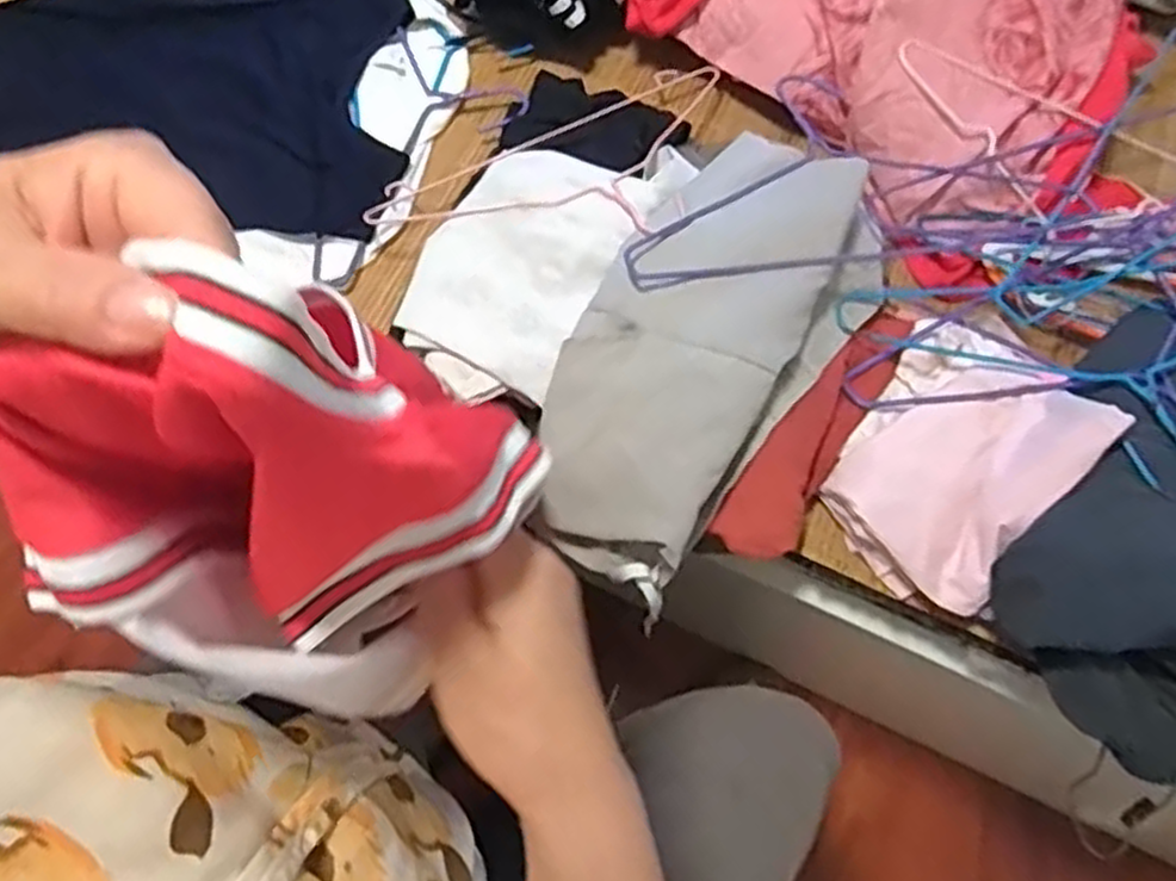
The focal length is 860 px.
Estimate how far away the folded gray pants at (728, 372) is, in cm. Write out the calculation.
Edges: (849, 157), (565, 556)
Real size ~ 37.5 cm
Apparent size = sqrt((849 - 565)**2 + (556 - 157)**2) = 490 px
Distance from the camera = focal length * real size / apparent size = 860 * 37.5 / 490 = 65.8 cm
